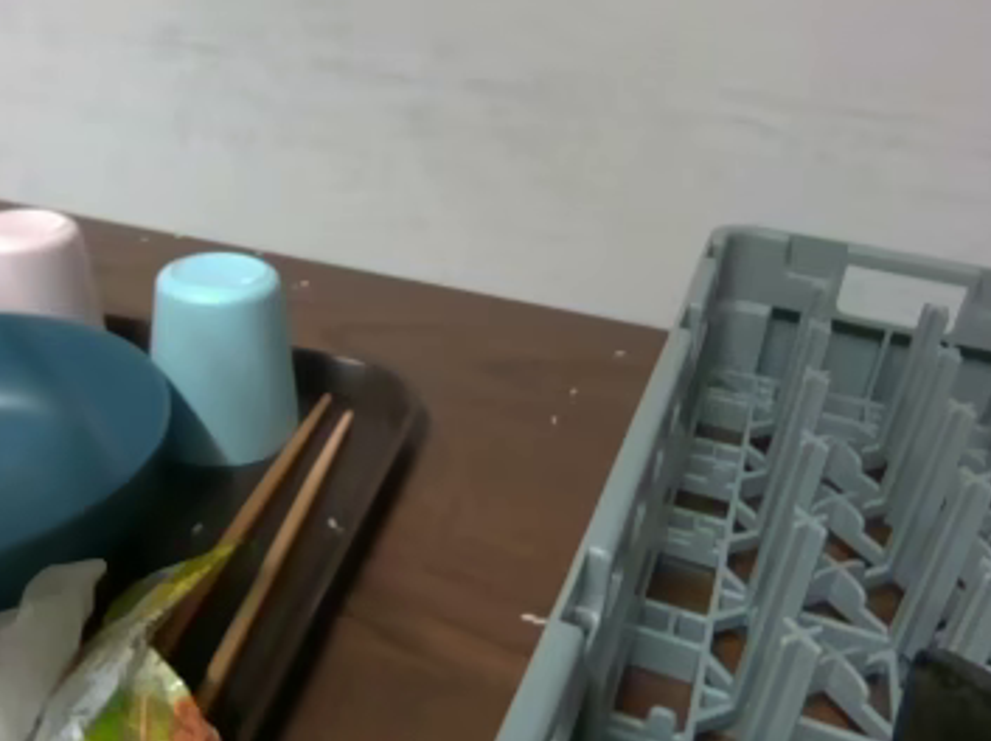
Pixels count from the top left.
- If the aim is to nudge the white cup seen at (23, 248) so it ends up nearer the light blue cup seen at (223, 349), should the gripper contact the white cup seen at (23, 248) on its left or right side from the camera's perspective?
- Left.
- If columns are counted from the image's right edge, is the light blue cup seen at (223, 349)'s column number minus the white cup seen at (23, 248)'s positive or negative?
- Negative.
